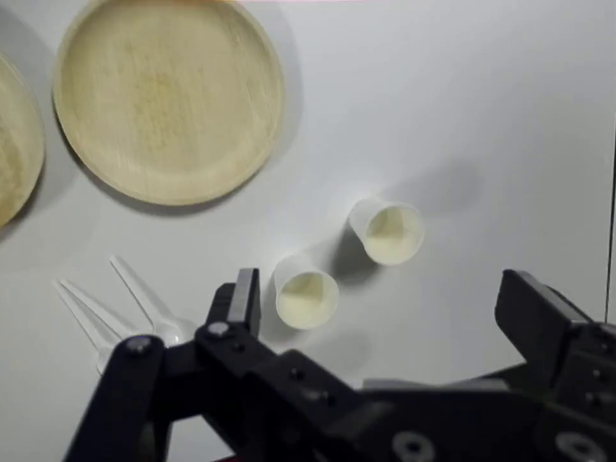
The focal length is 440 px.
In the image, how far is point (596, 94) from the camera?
643 millimetres

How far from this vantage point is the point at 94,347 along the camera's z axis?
0.569m

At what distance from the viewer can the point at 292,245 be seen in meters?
0.596

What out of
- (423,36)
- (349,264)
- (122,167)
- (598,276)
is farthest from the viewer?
(598,276)

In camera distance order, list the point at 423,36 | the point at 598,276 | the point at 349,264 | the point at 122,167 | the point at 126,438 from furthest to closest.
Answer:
1. the point at 598,276
2. the point at 349,264
3. the point at 423,36
4. the point at 122,167
5. the point at 126,438

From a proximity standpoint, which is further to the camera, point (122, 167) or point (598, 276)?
point (598, 276)

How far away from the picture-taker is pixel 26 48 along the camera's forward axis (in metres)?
0.455

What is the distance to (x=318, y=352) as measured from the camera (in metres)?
0.658

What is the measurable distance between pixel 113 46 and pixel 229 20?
129 millimetres

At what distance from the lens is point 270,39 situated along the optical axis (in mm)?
494

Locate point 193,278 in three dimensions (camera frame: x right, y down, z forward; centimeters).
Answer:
(-15.2, 6.2, 57.5)

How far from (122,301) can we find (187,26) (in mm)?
344

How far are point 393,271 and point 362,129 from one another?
8.38 inches

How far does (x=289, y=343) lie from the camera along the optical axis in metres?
0.641

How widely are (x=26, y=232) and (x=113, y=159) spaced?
138 millimetres

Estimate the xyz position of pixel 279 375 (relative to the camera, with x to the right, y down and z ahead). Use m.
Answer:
(-0.006, 0.030, 0.090)

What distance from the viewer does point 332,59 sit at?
0.537m

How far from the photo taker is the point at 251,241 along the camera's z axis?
580 mm

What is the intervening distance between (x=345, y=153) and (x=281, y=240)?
143 mm

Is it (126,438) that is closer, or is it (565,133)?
(126,438)

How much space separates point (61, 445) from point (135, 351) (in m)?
0.639

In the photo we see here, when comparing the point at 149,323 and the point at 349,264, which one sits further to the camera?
the point at 349,264

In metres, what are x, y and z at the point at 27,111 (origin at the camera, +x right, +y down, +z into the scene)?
(-0.304, -0.129, 0.464)
